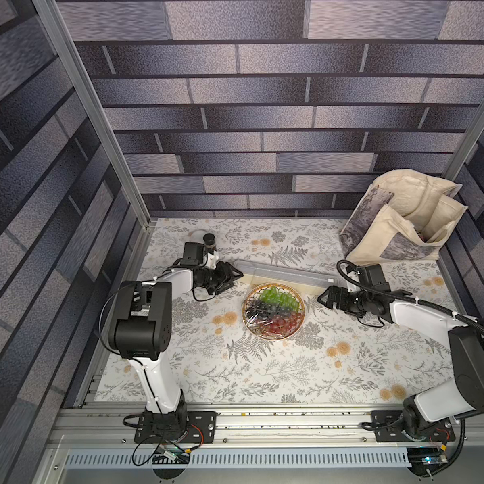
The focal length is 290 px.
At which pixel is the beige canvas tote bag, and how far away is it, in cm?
(404, 215), 109.1 cm
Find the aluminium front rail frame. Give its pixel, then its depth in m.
(323, 445), 0.744 m
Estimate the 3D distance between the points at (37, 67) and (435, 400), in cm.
116.1
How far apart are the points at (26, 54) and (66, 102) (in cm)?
14.4
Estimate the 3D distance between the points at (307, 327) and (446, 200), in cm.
59.3
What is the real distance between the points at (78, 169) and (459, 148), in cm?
121.6
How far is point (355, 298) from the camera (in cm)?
80.6
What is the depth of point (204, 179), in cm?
112.0
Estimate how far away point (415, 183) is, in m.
0.997
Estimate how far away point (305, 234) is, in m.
1.189
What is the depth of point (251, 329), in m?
0.897
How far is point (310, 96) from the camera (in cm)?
89.9
